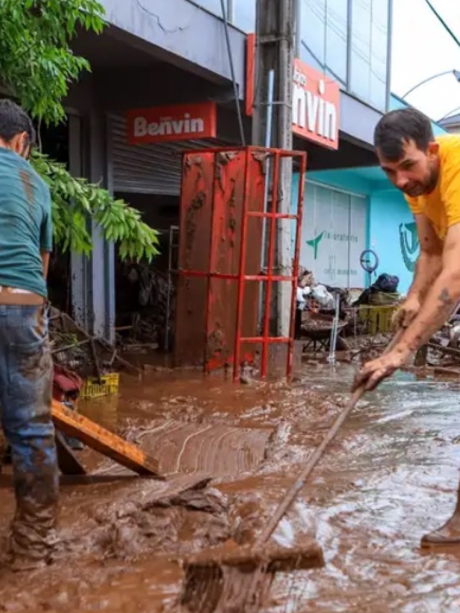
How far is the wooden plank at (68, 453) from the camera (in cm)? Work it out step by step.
Edges: (55, 431), (83, 475)
True size ≈ 28.0 cm
Size in the image = √((83 − 55)² + (475 − 431)²) = 52 px
Focal length ≈ 750 px
Distance = focal length × true size ÷ size in the image = 750 × 28.0 ÷ 52 = 403.8 cm
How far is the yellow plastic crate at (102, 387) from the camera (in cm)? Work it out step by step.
Edges: (81, 388), (119, 382)
True size ≈ 35.7 cm
Size in the image = √((119 − 81)² + (388 − 382)²) = 38 px
Distance = focal length × true size ÷ size in the image = 750 × 35.7 ÷ 38 = 704.6 cm
